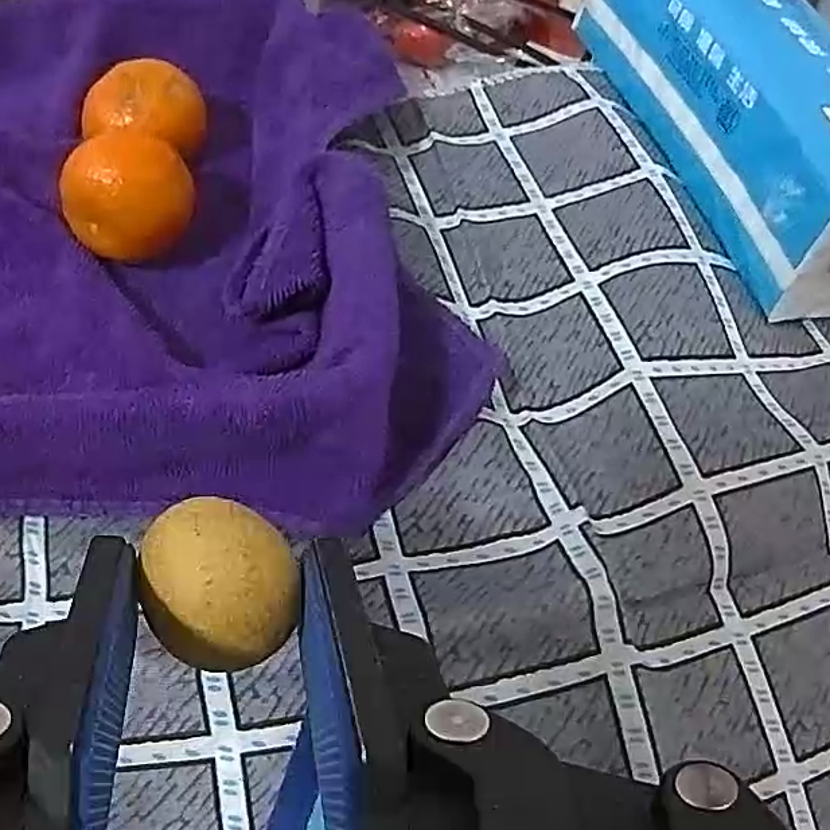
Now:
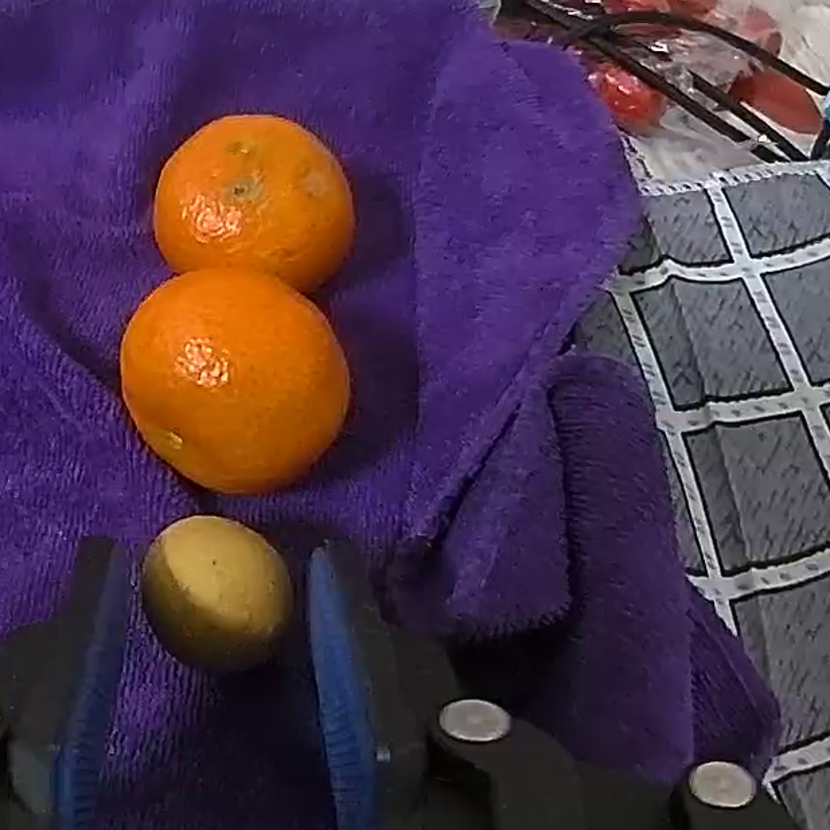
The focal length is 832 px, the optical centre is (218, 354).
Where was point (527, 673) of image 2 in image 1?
[305, 324]
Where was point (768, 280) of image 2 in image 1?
[515, 139]
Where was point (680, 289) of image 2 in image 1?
[443, 149]
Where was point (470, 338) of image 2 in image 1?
[274, 168]
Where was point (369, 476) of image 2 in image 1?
[216, 253]
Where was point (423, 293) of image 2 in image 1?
[255, 160]
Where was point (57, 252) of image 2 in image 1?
[22, 157]
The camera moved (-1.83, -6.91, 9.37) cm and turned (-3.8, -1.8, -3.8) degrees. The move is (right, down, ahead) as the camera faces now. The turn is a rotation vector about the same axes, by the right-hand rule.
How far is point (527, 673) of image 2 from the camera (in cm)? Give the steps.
Same point in image 1: (305, 324)
Lens distortion: too large to triangulate
Estimated depth: about 11.6 cm
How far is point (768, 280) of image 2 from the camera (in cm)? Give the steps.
Same point in image 1: (515, 139)
Lens distortion: too large to triangulate
Estimated depth: about 17.7 cm
